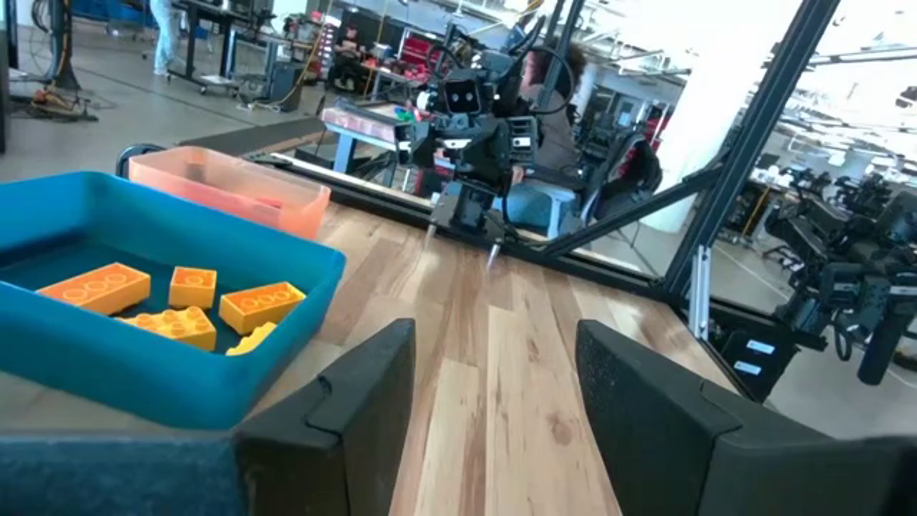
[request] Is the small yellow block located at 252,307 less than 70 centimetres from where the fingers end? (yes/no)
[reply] yes
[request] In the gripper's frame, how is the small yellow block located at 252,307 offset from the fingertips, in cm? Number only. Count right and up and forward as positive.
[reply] [-17.8, -10.5, 23.9]
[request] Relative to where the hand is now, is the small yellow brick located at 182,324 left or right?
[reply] left
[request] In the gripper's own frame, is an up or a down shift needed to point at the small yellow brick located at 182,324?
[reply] down
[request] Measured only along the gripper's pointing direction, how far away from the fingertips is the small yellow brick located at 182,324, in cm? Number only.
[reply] 19.6
